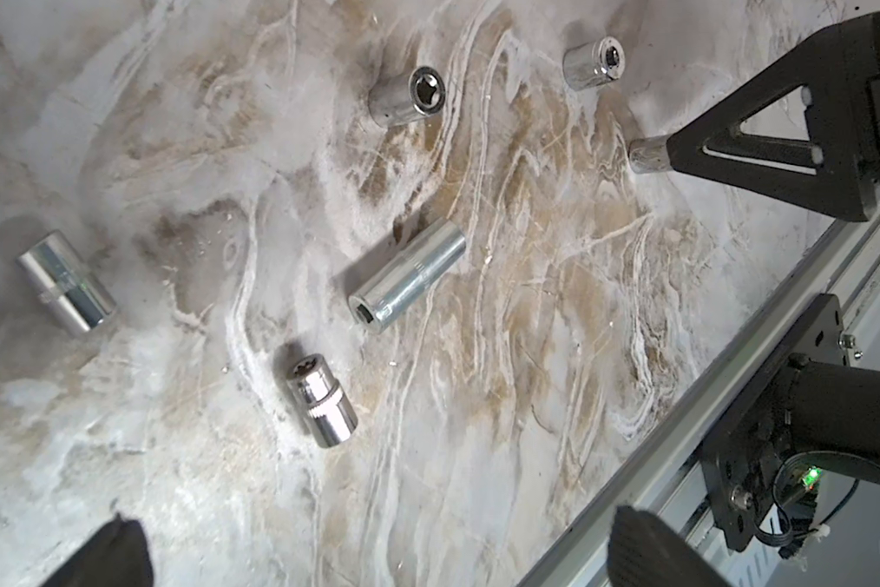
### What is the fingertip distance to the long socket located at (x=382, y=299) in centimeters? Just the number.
10.9

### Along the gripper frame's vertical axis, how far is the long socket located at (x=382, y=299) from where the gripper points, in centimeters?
2.8 down

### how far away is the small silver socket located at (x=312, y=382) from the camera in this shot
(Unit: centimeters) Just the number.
18.9

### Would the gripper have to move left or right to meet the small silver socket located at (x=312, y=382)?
left

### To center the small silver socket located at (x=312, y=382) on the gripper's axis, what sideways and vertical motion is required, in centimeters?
2.2 to the left, 4.3 down

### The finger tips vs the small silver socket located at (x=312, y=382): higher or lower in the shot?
lower

